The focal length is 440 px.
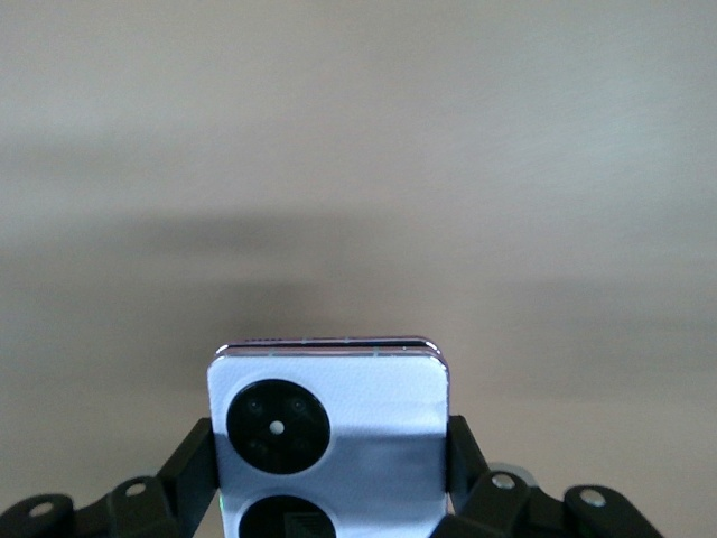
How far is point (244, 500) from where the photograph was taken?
132mm

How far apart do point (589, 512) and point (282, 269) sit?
0.901 ft

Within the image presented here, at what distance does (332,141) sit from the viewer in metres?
0.32

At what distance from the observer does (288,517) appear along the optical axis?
0.431ft

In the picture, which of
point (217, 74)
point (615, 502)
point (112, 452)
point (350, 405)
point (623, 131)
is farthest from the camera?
point (112, 452)

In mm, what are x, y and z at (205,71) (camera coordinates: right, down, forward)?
(-114, -147, 316)

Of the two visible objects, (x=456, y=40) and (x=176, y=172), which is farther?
(x=176, y=172)

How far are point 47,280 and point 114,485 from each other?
19.6 cm

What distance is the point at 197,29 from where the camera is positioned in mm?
311

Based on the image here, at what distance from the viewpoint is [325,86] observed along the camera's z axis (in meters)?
0.31

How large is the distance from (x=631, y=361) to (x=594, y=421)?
5.6 cm

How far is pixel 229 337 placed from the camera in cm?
35.5

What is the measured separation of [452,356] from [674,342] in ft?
0.53

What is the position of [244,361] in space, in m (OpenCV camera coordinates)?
(-0.033, 0.026, 0.124)

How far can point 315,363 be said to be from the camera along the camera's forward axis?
124mm

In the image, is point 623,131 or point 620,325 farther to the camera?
point 620,325

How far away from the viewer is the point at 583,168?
0.30 meters

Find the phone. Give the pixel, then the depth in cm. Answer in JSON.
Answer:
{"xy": [328, 433], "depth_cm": 12.6}
